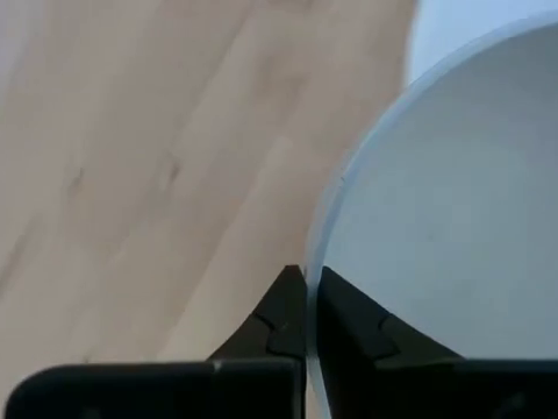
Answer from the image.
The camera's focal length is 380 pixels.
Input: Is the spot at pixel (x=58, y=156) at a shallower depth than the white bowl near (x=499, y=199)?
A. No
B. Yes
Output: A.
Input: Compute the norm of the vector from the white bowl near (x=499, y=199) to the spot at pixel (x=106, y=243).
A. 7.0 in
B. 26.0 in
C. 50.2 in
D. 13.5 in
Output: A.
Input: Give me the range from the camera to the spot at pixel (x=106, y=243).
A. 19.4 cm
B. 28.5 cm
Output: A.
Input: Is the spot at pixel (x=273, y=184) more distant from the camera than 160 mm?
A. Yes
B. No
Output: A.
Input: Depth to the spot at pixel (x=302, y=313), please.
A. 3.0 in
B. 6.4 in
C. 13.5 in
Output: A.
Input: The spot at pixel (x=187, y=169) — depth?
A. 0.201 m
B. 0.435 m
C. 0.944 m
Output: A.
